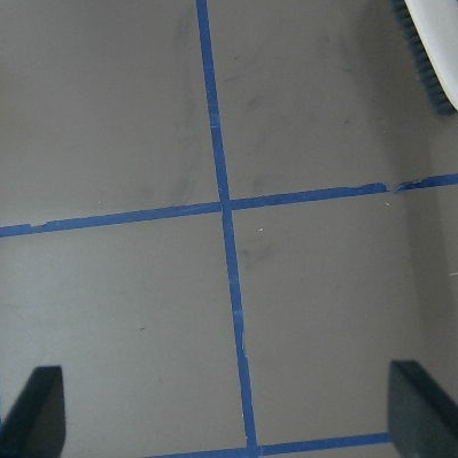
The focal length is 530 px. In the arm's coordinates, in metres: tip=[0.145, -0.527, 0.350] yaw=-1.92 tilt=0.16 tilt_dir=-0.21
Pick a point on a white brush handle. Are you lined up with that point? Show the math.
White brush handle: at (440, 22)
Where the gripper would land: (209, 264)
Error right in the image ~ 0.201 m
Error up in the image ~ 0.207 m
Image right, in the arm's axes = (cos(yaw), sin(yaw)) = (cos(-1.92), sin(-1.92)) = (-0.342, -0.940)
Image up, in the arm's axes = (-sin(yaw), cos(yaw)) = (0.940, -0.342)
Move = error right * image right + error up * image up = 0.201 * (-0.342, -0.940) + 0.207 * (0.940, -0.342) = (0.126, -0.260) m
Target = tip + move = (0.145, -0.527) + (0.126, -0.260) = (0.271, -0.787) m
Distance to move = sqrt(0.126**2 + (-0.260)**2) = 0.289 m
Lined up (within 0.02 m)? 0.289 >= 0.02, so no
